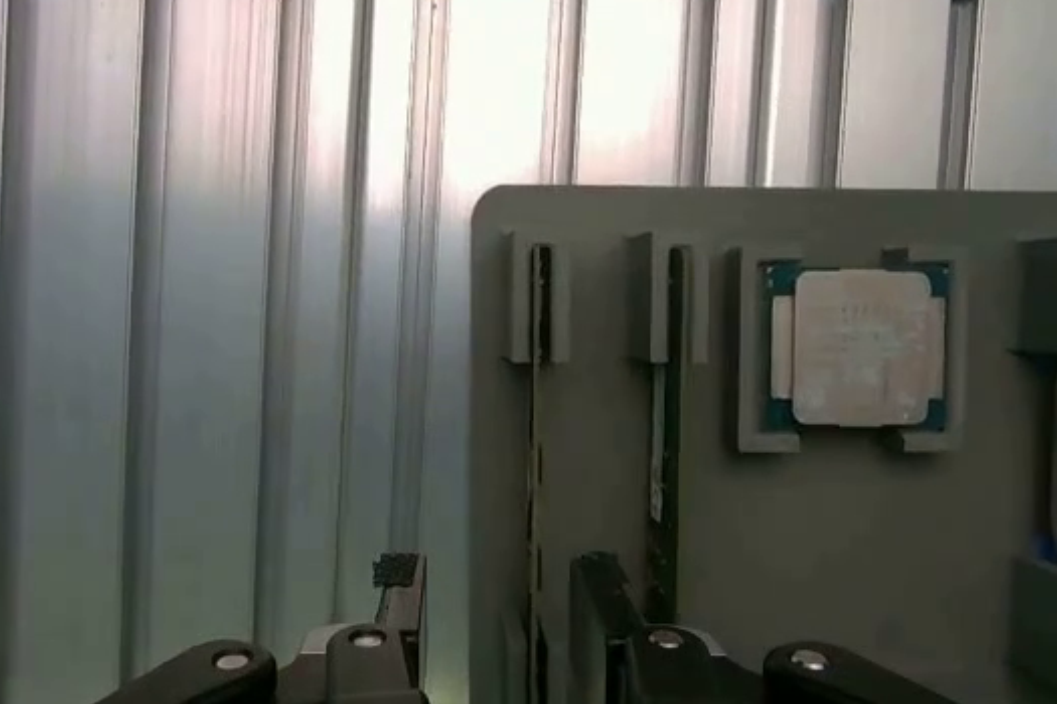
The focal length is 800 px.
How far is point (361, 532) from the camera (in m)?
0.236
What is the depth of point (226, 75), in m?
0.232
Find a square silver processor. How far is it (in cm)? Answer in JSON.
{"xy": [866, 334], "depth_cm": 21.7}
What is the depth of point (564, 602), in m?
0.227
